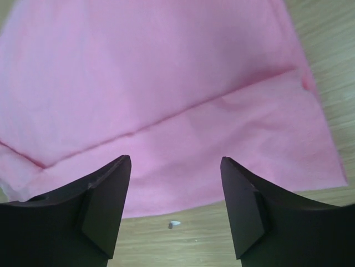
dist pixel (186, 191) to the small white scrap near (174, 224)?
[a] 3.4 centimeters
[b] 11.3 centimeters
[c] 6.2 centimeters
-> c
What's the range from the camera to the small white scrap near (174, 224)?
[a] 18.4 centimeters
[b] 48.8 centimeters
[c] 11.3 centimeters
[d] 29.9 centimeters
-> d
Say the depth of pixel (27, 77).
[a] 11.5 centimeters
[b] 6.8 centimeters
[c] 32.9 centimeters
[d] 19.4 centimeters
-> c
